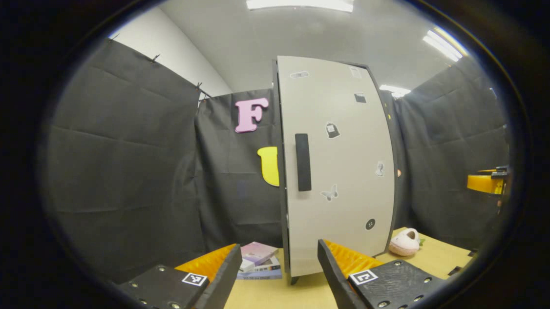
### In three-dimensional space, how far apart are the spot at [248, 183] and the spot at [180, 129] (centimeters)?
That's roughly 74.9 centimeters.

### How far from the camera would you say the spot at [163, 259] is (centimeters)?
54.6 centimeters.

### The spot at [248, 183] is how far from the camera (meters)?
Looks like 1.145 meters.

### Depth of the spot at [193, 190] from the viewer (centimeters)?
I'd say 106.8 centimeters.

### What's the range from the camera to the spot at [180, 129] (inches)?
Somewhere near 42.7 inches.

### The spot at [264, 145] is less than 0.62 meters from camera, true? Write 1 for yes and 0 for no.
0

